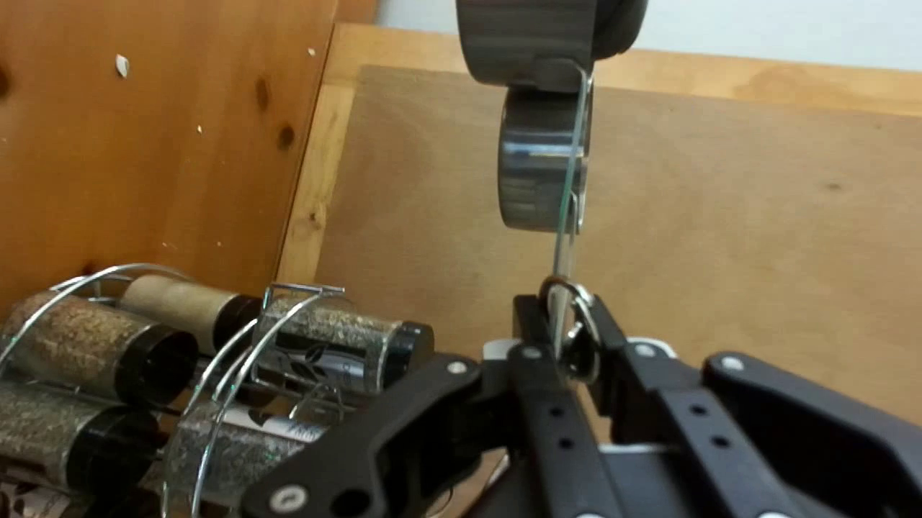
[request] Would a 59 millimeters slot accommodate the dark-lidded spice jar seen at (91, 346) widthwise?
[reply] yes
